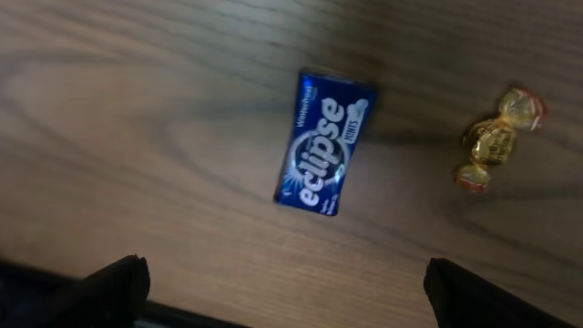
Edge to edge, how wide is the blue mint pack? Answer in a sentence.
A grasp on the blue mint pack requires a jaw opening of about 3.5 cm.
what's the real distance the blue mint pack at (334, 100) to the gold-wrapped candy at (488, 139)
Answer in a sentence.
The vector from the blue mint pack at (334, 100) to the gold-wrapped candy at (488, 139) has a length of 8.5 cm.
